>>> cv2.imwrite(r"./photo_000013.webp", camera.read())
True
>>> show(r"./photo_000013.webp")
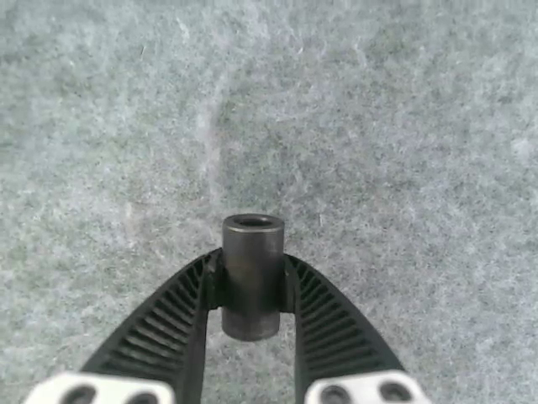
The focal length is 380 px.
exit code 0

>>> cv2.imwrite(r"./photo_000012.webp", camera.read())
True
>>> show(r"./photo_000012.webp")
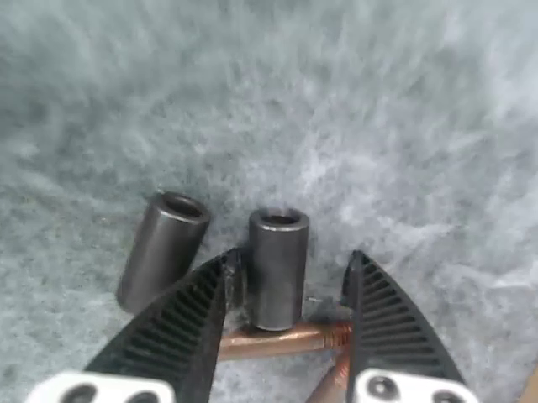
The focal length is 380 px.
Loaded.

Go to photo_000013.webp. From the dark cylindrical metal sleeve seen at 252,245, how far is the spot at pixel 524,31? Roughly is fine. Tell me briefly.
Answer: About 0.14 m apart.
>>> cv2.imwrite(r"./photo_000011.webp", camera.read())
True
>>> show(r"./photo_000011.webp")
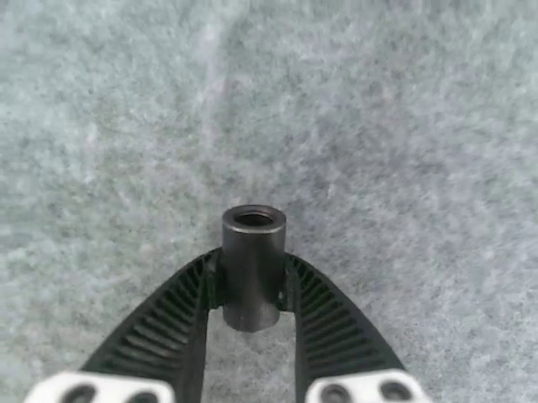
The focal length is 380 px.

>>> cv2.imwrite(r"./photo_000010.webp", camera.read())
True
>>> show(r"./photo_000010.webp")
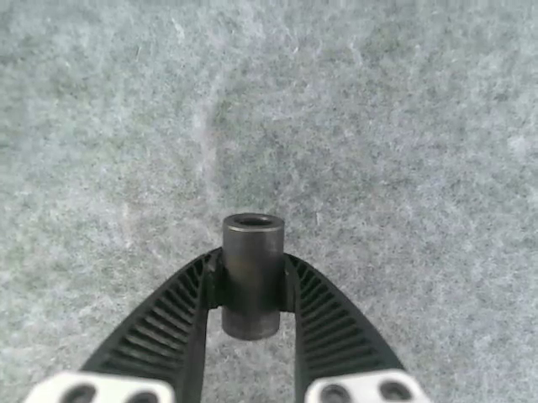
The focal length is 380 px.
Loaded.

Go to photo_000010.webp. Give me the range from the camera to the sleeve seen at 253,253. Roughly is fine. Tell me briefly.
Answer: About 0.12 m from the camera.
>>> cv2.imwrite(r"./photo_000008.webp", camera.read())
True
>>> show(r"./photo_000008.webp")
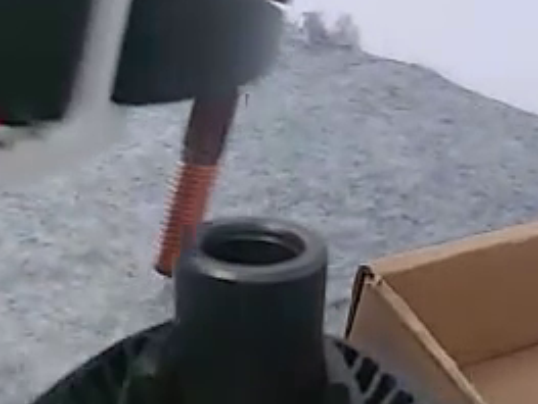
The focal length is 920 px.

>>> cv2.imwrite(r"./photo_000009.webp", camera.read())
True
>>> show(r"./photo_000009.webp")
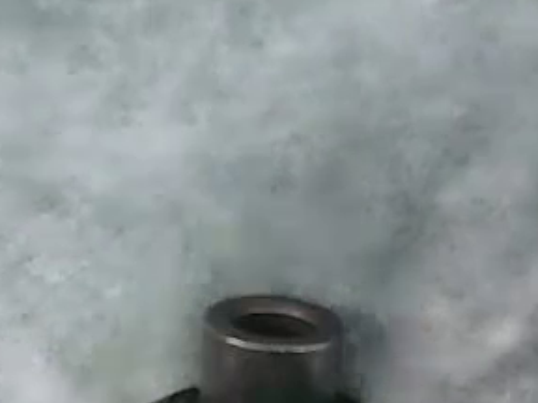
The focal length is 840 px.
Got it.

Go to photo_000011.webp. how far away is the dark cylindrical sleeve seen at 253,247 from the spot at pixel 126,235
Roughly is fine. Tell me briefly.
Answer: Looks like 0.05 m.
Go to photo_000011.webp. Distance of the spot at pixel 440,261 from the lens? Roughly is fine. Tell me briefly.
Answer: About 0.14 m from the camera.
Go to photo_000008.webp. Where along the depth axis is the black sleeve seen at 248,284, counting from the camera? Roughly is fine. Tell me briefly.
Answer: Close to 0.11 m.
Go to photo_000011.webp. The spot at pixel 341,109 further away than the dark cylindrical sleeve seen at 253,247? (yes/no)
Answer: yes
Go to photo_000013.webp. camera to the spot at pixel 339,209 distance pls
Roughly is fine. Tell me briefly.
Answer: Somewhere near 0.16 m.
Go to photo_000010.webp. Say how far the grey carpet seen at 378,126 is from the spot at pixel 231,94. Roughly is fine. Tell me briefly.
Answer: Straight line: 0.06 m.
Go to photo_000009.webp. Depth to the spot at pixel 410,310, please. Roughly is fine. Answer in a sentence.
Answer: Its depth is about 0.12 m.
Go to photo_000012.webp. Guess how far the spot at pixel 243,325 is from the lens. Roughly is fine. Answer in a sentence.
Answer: Its depth is about 0.13 m.
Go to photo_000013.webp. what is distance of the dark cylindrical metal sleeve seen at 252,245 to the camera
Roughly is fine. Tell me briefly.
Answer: Around 0.12 m.
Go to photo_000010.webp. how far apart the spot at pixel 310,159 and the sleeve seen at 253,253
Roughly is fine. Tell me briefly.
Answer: 0.06 m
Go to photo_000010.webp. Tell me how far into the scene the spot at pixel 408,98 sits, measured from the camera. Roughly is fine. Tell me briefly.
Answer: 0.16 m, roughly.
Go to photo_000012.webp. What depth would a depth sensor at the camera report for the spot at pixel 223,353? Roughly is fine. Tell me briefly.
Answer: 0.13 m, roughly.
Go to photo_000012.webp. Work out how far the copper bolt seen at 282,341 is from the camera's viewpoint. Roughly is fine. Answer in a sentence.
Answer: The copper bolt seen at 282,341 sits about 0.13 m away.
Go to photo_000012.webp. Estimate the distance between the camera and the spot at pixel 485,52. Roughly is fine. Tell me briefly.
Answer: Looks like 0.11 m.
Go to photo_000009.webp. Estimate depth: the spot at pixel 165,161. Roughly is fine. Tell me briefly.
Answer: 0.11 m, roughly.
